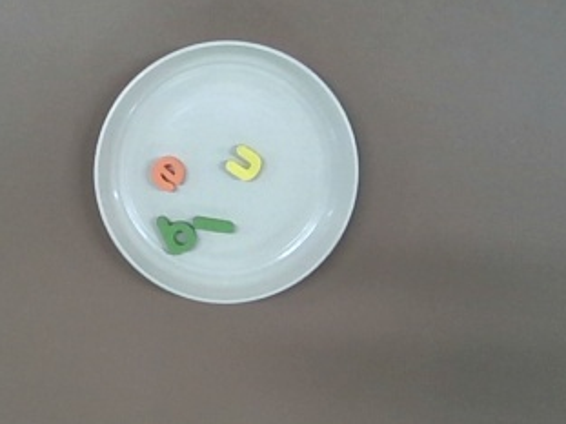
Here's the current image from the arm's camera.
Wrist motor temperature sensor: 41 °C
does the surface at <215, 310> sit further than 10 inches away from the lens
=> yep
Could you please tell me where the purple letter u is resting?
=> The letter u is actually yellow, and it is resting on the plate.
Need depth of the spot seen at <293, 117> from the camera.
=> 21.3 inches
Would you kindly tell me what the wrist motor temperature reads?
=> 41 °C
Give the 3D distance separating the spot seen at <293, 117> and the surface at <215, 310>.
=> 6.6 inches
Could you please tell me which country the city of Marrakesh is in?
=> Morocco
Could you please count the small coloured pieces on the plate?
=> There are four small coloured pieces on the plate.
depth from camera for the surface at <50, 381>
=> 22.4 inches
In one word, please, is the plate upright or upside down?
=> Upright
